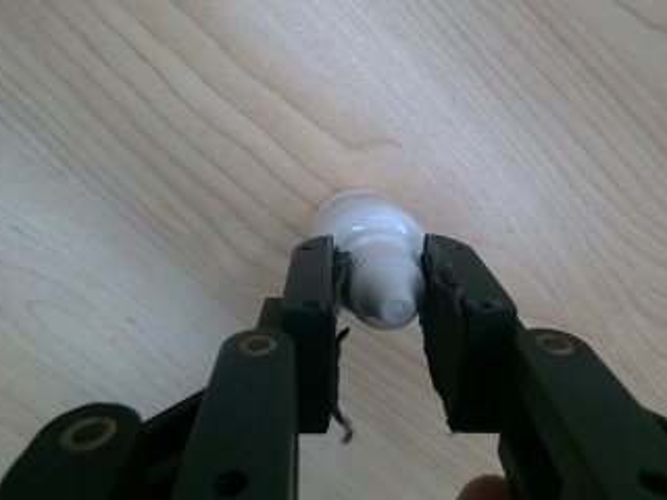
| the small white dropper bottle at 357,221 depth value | 12.3 centimetres. |
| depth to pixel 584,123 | 15.9 centimetres. |
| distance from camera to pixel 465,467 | 18.6 centimetres. |
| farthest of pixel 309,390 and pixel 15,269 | Pixel 15,269. |
